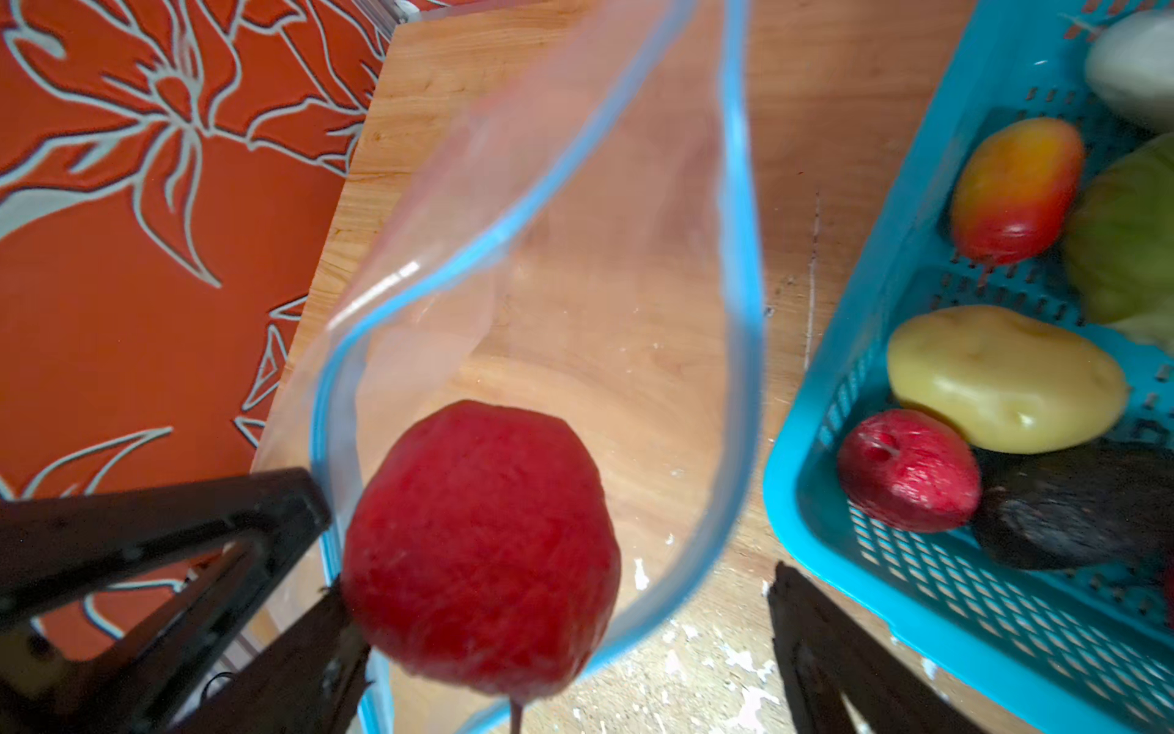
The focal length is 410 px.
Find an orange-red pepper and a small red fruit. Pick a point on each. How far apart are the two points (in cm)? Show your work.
Orange-red pepper: pixel (1017, 190), depth ≈ 21.8 cm
Small red fruit: pixel (908, 470), depth ≈ 20.5 cm
Gap across the image ≈ 15.1 cm
Depth gap = 21.8 - 20.5 = 1.3 cm
Total distance = sqrt(gap across the image^2 + depth gap^2) = sqrt(15.1^2 + 1.3^2) = 15.2 cm
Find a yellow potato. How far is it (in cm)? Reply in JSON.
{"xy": [1003, 381], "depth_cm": 20.1}
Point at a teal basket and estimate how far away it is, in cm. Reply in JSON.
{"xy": [952, 604], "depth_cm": 17.0}
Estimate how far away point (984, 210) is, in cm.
22.6
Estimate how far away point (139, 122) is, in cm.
40.6
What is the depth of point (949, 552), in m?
0.23
